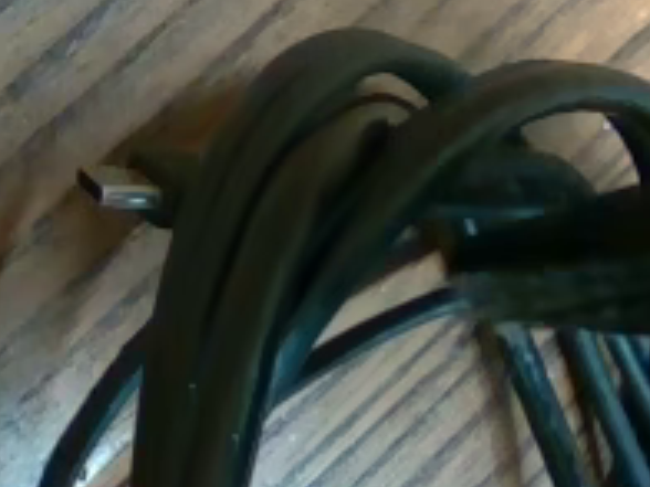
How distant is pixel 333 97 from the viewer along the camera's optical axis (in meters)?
0.104

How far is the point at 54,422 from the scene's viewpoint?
0.117 metres

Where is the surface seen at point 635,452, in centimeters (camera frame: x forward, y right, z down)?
(16.5, 4.4, 3.1)

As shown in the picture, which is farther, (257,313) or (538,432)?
(538,432)

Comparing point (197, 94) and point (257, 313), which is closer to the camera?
point (257, 313)

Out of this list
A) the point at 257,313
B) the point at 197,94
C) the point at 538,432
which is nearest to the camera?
the point at 257,313

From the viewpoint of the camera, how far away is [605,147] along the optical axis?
0.170m

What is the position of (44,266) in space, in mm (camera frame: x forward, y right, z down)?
(114, -31, 3)

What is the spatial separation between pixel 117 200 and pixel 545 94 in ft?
0.153

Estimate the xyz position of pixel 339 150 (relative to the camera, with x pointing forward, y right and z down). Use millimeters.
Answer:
(95, 1, -8)

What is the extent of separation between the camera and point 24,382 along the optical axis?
0.374 ft

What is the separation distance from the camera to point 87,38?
0.115m

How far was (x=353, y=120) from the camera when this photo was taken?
98mm

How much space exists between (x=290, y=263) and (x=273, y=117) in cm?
1.7

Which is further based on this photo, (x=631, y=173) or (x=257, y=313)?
(x=631, y=173)

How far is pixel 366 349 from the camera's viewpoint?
0.471ft

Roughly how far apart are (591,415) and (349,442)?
4.5 cm

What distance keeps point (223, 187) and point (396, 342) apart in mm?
59

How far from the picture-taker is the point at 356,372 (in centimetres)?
14.3

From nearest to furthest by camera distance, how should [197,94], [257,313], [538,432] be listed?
[257,313], [197,94], [538,432]

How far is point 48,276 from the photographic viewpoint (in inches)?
4.52
